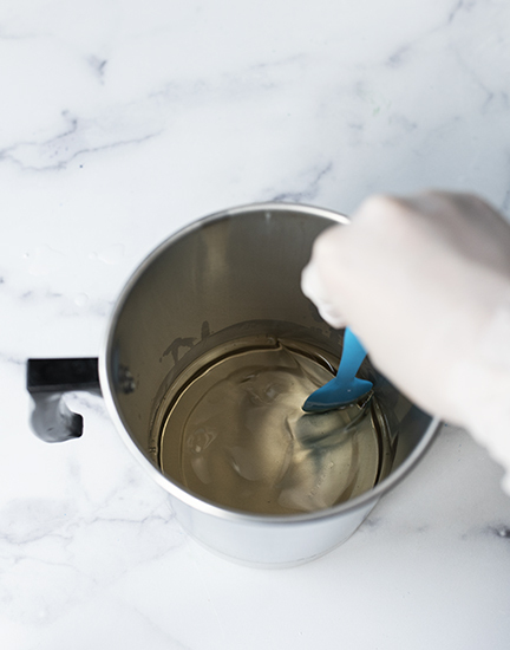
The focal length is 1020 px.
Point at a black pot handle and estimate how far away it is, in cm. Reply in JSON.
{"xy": [53, 392], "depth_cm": 47.8}
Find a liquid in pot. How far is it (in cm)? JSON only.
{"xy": [270, 435], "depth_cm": 57.7}
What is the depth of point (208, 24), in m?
0.648
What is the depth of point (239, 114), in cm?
62.8
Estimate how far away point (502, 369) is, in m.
0.397
